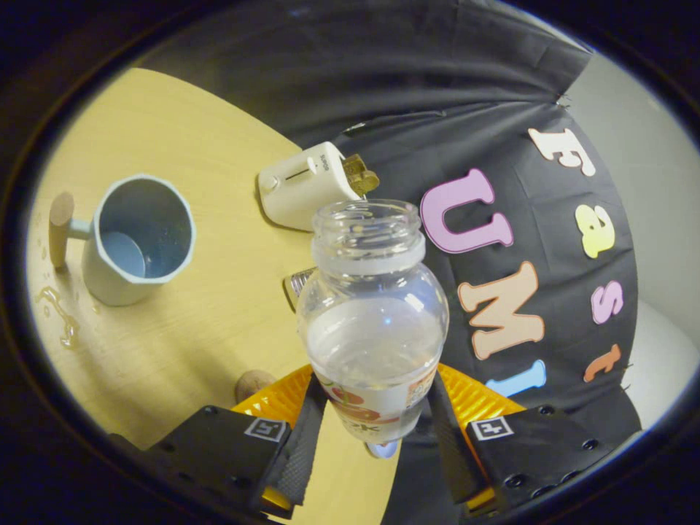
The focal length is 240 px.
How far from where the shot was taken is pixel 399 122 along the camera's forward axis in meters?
0.899

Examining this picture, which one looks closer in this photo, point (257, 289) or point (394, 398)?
point (394, 398)

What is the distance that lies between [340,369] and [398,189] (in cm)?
89.3

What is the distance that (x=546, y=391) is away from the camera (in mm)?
577

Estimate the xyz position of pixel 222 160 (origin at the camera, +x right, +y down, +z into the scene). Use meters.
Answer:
(-0.248, -0.219, 0.365)

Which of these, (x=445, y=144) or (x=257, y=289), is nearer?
(x=257, y=289)

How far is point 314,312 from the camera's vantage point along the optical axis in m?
0.089

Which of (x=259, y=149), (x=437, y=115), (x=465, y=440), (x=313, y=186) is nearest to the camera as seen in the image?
(x=465, y=440)

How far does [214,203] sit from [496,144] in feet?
3.420

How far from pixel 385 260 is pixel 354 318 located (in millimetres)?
26

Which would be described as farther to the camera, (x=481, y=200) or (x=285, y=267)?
(x=481, y=200)

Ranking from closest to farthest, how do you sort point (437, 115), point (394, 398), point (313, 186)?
1. point (394, 398)
2. point (313, 186)
3. point (437, 115)

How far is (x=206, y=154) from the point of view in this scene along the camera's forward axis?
1.073ft

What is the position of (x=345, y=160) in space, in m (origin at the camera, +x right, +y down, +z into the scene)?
(-0.015, -0.257, 0.483)

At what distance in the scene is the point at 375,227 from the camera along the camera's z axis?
0.248ft

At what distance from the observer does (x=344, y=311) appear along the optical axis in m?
0.084

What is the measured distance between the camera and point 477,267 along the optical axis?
74.5cm

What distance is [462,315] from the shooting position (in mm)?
742

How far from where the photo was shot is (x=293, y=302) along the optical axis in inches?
16.42

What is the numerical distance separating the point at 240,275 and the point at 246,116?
499mm

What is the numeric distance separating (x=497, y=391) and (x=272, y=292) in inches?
34.82

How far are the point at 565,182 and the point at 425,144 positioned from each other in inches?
25.40

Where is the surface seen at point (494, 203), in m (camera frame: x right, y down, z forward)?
(0.527, -0.259, 0.747)
